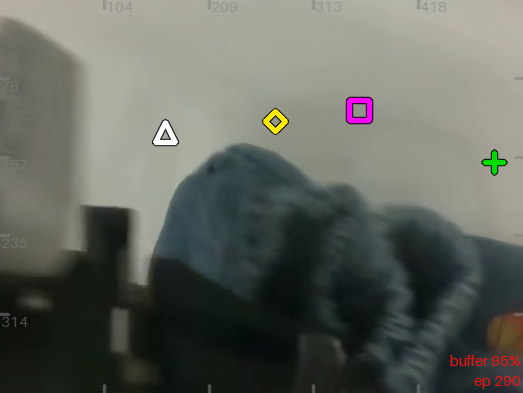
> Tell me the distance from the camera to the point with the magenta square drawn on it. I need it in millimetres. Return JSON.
{"value_mm": 470}
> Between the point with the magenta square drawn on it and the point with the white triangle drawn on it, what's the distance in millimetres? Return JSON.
{"value_mm": 147}
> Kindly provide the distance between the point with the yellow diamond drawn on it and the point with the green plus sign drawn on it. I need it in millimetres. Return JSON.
{"value_mm": 144}
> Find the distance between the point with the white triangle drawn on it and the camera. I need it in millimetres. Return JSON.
{"value_mm": 531}
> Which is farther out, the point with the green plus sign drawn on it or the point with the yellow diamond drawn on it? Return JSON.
{"value": "point with the yellow diamond drawn on it"}
